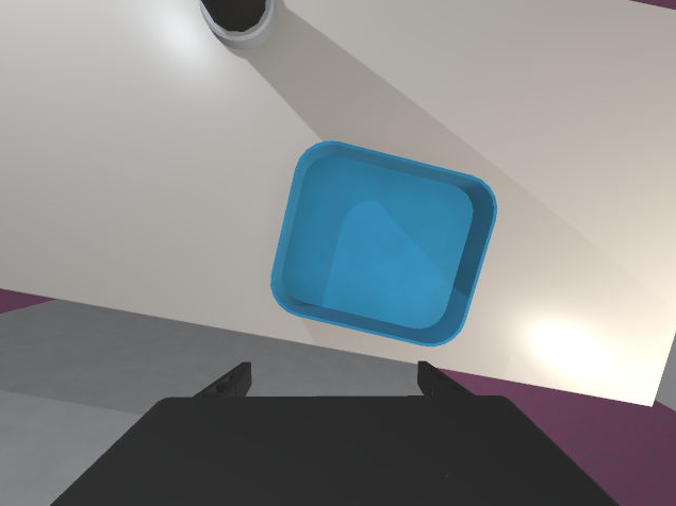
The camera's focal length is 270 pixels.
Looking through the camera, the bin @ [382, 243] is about 37.2 cm away.
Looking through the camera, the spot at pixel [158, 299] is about 38.1 cm away.
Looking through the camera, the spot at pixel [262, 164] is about 36.4 cm away.
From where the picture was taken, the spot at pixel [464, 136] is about 36.2 cm away.
